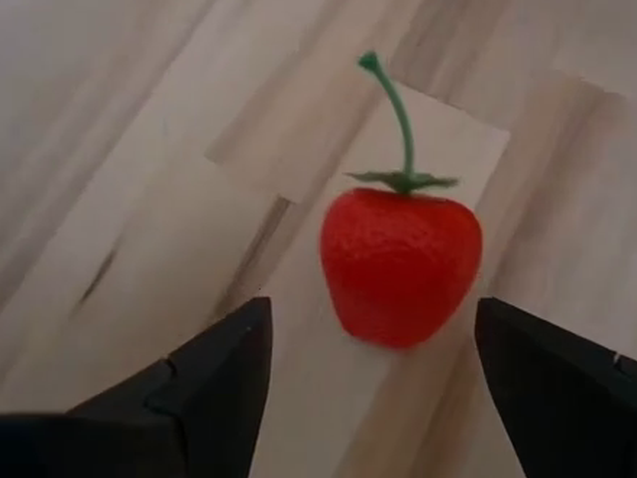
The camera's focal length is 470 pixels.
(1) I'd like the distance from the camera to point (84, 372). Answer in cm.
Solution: 14.1 cm
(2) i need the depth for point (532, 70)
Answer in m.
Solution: 0.150 m
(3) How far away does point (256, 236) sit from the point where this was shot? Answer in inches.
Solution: 5.7 in
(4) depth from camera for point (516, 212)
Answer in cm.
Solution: 13.8 cm
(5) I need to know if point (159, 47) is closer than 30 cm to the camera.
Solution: yes
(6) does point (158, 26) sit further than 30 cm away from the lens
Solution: no
